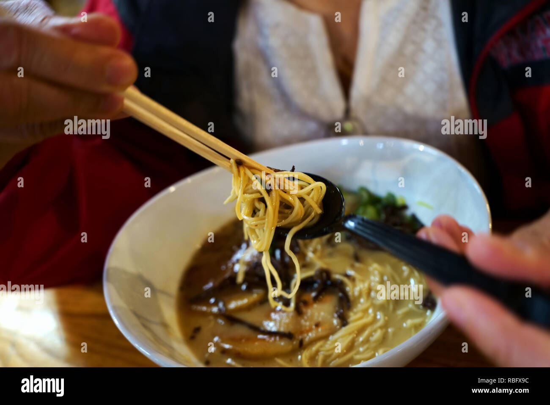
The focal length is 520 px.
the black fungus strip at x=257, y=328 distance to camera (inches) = 12.1
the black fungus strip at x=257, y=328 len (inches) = 1.7
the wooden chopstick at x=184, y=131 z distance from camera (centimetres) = 26.2
